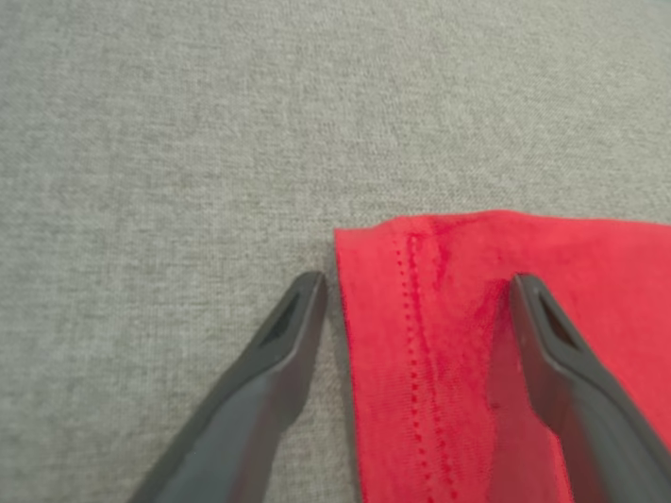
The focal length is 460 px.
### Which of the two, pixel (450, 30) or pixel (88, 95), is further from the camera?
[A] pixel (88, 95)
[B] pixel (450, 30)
[B]

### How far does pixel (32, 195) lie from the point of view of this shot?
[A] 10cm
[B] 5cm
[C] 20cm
[A]

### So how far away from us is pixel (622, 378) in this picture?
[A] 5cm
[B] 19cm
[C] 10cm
[C]

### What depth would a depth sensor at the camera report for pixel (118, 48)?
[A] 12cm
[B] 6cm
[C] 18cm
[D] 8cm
[A]

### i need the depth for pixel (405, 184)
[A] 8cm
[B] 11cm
[B]

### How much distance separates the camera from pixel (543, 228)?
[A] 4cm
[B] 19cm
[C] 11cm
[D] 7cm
[C]

